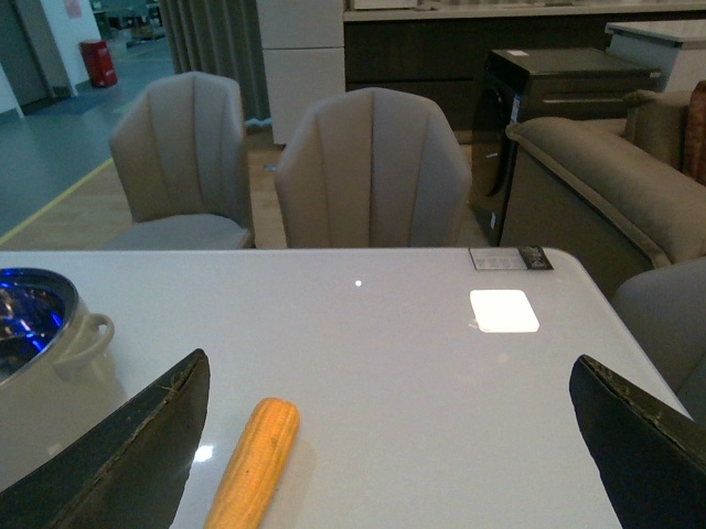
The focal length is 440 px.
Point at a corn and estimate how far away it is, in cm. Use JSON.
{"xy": [254, 463], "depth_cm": 39.7}
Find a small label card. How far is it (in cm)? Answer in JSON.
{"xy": [511, 258], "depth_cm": 81.1}
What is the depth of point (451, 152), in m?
0.935
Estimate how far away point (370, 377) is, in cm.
56.6
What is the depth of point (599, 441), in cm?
9.0
